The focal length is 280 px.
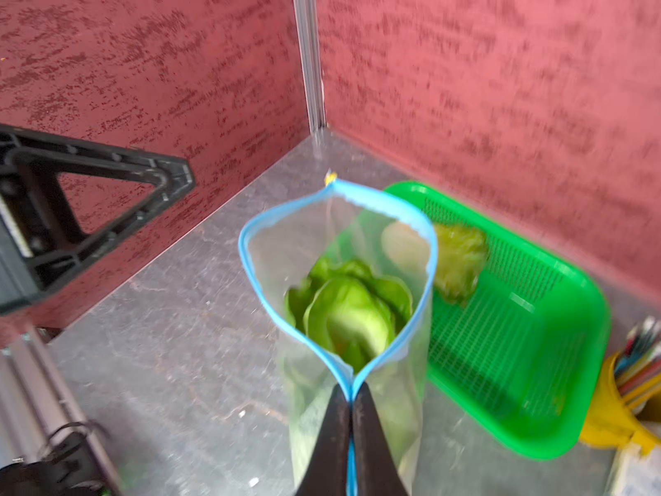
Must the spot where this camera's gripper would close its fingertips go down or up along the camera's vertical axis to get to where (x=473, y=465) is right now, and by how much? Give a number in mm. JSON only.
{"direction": "down", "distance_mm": 225}

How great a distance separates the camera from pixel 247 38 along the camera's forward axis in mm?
541

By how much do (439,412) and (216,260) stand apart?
466 millimetres

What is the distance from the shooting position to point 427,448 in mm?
385

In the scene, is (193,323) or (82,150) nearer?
(82,150)

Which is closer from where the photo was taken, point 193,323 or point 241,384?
point 241,384

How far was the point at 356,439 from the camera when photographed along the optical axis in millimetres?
70

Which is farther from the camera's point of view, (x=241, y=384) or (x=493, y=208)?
(x=493, y=208)

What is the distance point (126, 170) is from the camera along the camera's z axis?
139 millimetres

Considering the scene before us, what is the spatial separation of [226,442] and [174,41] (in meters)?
0.578

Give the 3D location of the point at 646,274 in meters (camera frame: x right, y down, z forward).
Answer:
(0.564, 0.044, 0.465)

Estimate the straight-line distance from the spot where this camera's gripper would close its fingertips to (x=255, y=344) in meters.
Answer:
0.415

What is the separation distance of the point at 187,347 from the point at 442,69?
63.5 cm

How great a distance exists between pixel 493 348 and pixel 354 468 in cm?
45.8

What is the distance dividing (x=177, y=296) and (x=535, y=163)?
690mm

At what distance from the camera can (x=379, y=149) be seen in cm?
72.0

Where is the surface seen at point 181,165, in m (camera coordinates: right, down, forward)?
(-0.079, -0.041, 0.152)

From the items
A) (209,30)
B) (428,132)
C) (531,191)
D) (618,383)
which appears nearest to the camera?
(618,383)

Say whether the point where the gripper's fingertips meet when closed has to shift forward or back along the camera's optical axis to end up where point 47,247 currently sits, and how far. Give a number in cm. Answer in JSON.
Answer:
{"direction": "forward", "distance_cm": 2.2}

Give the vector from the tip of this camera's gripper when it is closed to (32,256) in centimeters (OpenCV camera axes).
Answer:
(-11.9, -4.6, 1.6)

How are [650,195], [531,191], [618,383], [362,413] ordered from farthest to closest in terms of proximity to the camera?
[531,191] > [650,195] > [618,383] > [362,413]

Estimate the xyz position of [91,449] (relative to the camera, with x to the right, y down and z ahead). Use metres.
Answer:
(-0.336, 0.265, 0.415)

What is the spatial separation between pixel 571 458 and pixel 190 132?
787 millimetres

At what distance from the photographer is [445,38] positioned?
450 mm

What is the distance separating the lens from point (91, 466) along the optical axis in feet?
1.312

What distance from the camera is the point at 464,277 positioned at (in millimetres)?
408

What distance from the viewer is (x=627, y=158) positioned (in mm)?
384
